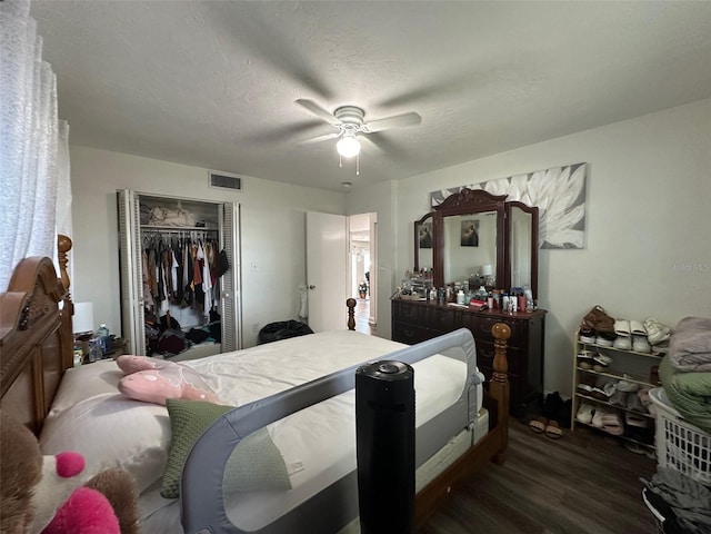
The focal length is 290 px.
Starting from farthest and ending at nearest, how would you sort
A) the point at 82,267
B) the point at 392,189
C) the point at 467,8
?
the point at 392,189 > the point at 82,267 > the point at 467,8

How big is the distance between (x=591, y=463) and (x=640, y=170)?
6.96 feet

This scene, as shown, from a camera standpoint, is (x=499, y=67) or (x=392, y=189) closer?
(x=499, y=67)

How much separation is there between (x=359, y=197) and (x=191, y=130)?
8.46 ft

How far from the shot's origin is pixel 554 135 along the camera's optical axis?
2.48 meters

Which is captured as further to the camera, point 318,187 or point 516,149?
point 318,187

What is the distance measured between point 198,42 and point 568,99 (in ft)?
7.23

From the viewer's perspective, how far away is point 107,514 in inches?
16.7

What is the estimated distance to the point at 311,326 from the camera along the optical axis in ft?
13.8

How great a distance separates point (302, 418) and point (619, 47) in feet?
7.59

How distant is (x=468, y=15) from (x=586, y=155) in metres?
1.88

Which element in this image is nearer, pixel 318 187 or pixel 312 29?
pixel 312 29

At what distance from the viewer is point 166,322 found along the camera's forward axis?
3.62 m

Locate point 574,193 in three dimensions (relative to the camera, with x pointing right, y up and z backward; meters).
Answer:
(1.88, 0.63, -2.48)

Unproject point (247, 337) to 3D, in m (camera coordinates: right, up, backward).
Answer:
(-1.41, -0.92, -3.77)

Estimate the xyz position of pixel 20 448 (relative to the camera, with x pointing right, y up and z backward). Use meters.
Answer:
(-0.41, -0.22, -0.35)

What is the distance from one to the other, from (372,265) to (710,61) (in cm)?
384

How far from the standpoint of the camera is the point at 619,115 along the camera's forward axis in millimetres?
2135

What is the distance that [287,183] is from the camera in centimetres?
407

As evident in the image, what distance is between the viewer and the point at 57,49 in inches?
55.3

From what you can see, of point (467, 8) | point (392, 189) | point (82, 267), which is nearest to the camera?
point (467, 8)

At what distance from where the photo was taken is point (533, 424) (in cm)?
229

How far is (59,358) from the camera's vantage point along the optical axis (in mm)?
1480
